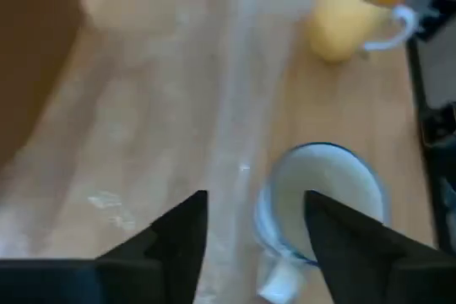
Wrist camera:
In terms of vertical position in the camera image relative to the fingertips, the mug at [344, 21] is further up.
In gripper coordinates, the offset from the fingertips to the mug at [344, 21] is 11.8 cm right, 9.3 cm up and 24.9 cm forward.
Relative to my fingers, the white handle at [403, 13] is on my right.
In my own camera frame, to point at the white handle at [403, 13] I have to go up.
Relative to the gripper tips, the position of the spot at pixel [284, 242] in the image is lower.
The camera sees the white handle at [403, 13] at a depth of 31.2 cm.
